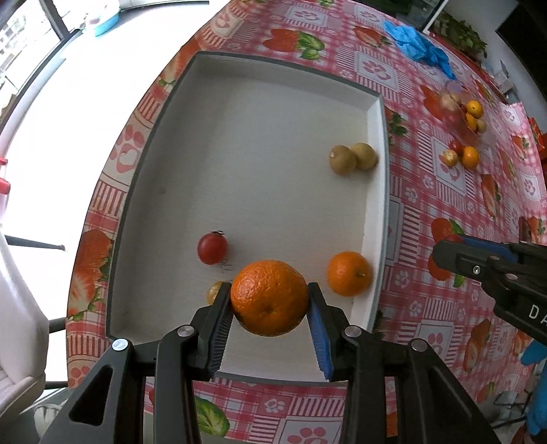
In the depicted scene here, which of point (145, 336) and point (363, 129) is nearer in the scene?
point (145, 336)

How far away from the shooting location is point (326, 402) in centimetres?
17.0

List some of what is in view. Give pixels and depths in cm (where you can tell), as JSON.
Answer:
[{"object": "white tray", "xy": [382, 171], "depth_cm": 19.3}, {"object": "red tomato", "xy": [212, 248], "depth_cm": 16.6}, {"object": "small yellow tomato", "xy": [215, 290]}]

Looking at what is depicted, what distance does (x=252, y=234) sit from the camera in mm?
192

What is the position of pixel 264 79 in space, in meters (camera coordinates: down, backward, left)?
(-0.166, -0.222, 0.009)

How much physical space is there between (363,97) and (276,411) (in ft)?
1.15

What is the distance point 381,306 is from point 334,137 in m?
0.18

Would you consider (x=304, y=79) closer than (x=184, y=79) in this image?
No

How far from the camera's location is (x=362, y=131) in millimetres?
230

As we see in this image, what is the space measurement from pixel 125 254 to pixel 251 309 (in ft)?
0.43

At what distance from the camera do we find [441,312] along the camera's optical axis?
7.95 inches

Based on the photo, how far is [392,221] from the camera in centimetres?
21.5

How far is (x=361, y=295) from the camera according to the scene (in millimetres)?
184

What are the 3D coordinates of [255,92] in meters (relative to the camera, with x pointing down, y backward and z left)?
(-0.145, -0.222, 0.019)

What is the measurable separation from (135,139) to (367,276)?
24.8cm

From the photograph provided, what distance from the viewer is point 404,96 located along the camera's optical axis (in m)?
0.26

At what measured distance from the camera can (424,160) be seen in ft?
0.79

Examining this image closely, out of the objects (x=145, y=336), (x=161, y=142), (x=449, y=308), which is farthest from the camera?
(x=449, y=308)
